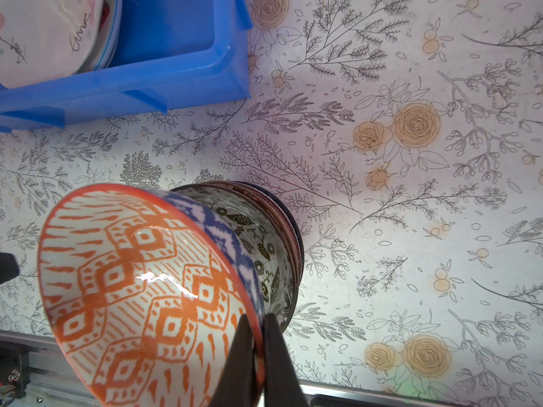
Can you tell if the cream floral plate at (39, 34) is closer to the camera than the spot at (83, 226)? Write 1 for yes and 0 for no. 0
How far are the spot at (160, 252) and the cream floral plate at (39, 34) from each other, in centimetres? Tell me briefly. From the spot at (160, 252) to the cream floral plate at (39, 34) it is 31.3cm.
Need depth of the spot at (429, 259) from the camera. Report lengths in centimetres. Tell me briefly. The spot at (429, 259) sits 22.2cm from the camera.
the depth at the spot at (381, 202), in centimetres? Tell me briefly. Looking through the camera, the spot at (381, 202) is about 22.6cm away.
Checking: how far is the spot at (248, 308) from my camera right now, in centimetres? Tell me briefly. The estimated depth of the spot at (248, 308) from the camera is 7.8cm.
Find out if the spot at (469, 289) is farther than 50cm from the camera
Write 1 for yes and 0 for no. 0
